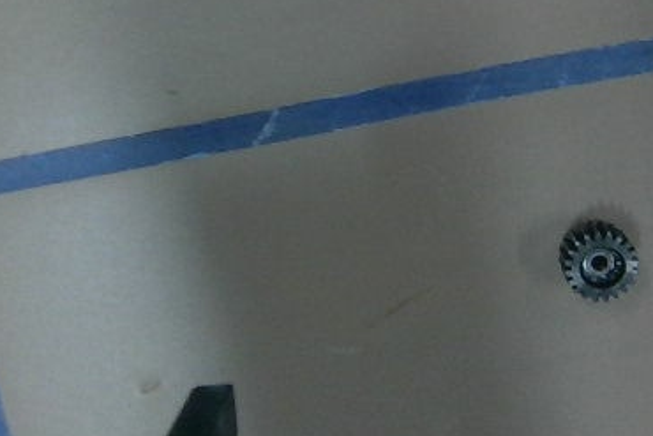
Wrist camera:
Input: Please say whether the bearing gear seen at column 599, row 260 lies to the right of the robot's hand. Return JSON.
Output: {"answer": true}
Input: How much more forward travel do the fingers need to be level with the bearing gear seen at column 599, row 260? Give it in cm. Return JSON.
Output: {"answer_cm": 8.3}
